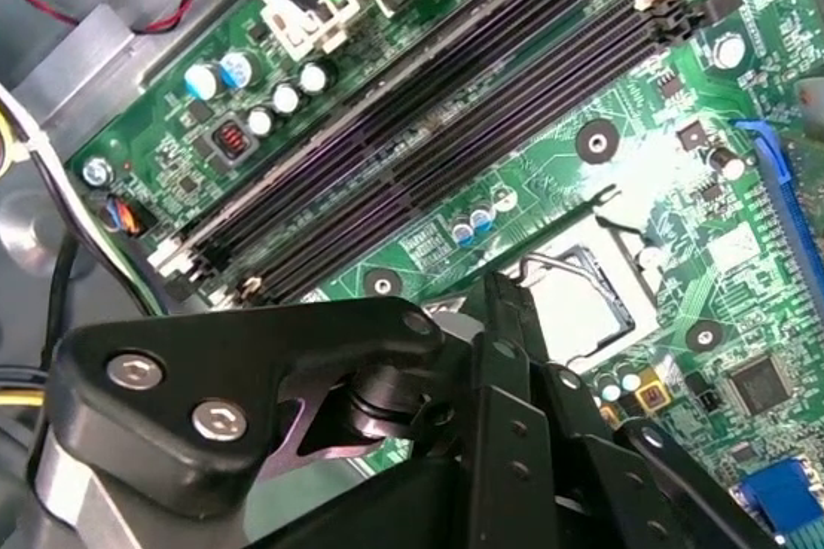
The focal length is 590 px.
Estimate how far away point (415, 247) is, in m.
0.178
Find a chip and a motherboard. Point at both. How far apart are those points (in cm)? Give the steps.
Chip: pixel (759, 386), depth ≈ 20.2 cm
Motherboard: pixel (616, 152), depth ≈ 16.5 cm
Offset across the image ≈ 9.1 cm
Depth offset = 20.2 - 16.5 = 3.7 cm
Distance = √(offset across the image² + depth offset²) = √(9.1² + 3.7²) = 9.8 cm
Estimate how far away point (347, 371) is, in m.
0.102
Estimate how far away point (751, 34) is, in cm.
15.0
